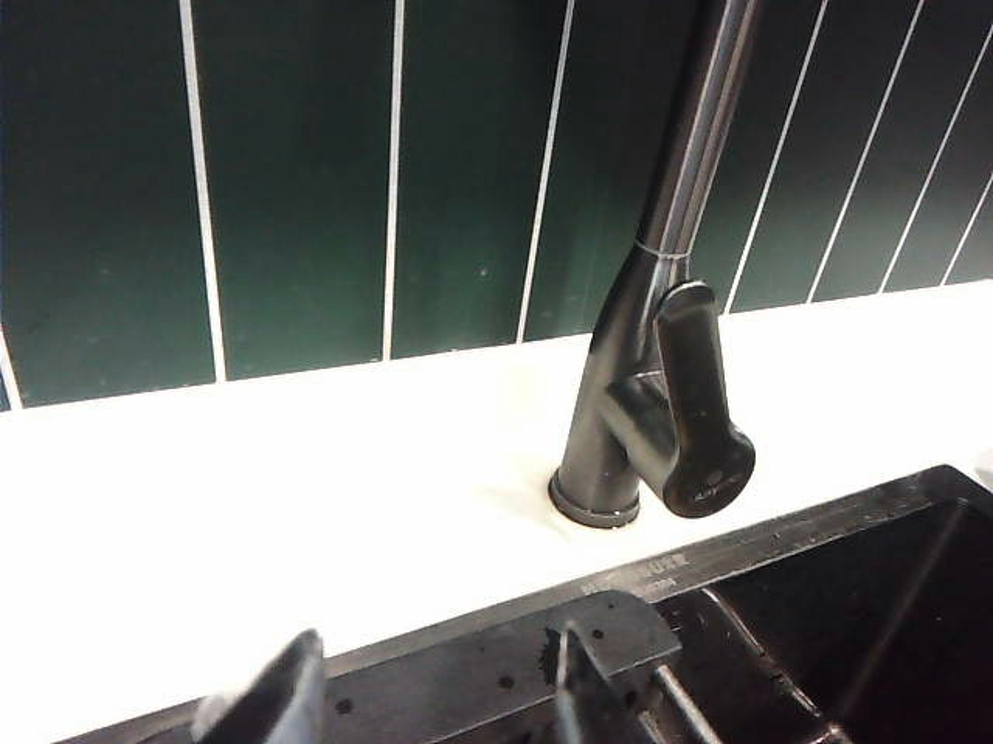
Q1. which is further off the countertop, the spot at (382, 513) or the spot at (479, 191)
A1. the spot at (479, 191)

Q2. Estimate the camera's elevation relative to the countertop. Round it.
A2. 25 cm

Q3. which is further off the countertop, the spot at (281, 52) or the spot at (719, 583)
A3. the spot at (281, 52)

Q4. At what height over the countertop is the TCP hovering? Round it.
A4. 17 cm

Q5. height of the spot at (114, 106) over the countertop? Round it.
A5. 18 cm

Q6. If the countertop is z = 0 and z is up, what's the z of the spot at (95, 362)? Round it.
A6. 8 cm

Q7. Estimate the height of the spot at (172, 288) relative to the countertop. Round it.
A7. 11 cm

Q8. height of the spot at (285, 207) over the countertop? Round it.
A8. 14 cm

